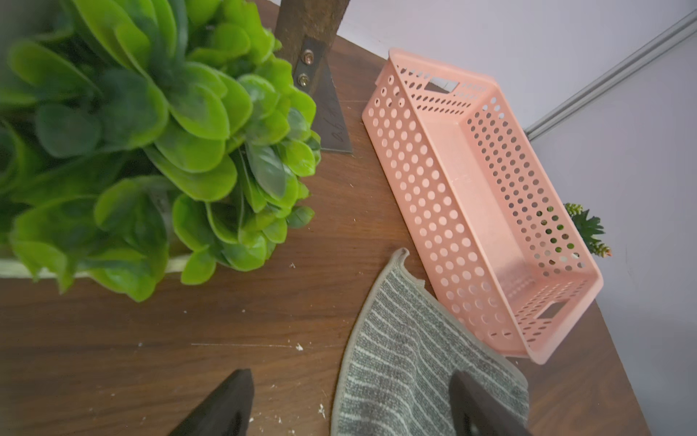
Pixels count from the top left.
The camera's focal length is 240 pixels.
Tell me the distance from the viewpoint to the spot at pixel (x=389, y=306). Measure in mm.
Somewhere near 258 millimetres.
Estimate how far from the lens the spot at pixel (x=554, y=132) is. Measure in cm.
Roughly 67.9 centimetres.
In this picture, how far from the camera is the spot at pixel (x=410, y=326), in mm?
Roughly 260 millimetres from the viewpoint.
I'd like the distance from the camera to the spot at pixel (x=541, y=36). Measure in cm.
The spot at pixel (x=541, y=36) sits about 47.9 centimetres away.
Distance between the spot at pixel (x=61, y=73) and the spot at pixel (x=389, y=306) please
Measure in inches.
Estimated: 10.1 inches.
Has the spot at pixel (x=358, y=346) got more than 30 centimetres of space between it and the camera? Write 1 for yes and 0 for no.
0
